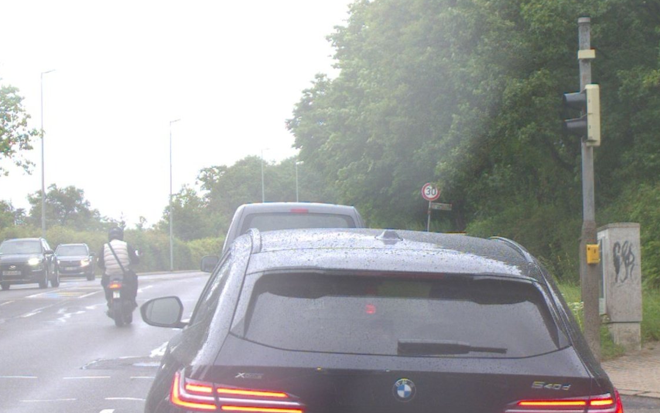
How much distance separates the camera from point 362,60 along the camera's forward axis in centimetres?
7067

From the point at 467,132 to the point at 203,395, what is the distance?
3516 centimetres

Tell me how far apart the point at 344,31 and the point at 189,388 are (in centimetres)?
6993

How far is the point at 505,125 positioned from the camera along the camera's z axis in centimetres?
4200

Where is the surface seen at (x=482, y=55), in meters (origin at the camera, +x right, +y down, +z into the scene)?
(3.39, -3.33, 44.88)

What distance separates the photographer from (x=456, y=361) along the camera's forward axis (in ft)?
22.1

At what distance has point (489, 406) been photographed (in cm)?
674

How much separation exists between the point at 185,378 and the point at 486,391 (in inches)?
39.6

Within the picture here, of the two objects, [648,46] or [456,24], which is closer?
[648,46]

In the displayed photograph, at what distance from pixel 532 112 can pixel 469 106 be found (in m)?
5.34

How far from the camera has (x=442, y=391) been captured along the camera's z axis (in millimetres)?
6767

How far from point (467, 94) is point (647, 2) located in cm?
593

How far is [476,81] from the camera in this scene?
4294 cm

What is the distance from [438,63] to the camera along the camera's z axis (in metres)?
44.4

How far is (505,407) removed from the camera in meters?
6.80

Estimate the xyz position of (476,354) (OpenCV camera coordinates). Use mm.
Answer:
(498, 499, 6830)

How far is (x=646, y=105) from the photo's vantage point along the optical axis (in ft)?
132

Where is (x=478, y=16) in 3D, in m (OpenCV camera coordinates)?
(3.03, -3.84, 41.09)

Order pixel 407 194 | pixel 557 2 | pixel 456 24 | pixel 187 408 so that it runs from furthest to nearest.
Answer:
1. pixel 407 194
2. pixel 456 24
3. pixel 557 2
4. pixel 187 408

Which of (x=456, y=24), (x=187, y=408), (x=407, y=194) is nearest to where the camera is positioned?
(x=187, y=408)

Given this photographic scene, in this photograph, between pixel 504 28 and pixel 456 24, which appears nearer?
pixel 504 28

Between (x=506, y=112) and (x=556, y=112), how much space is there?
103cm

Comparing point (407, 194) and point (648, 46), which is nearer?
point (648, 46)
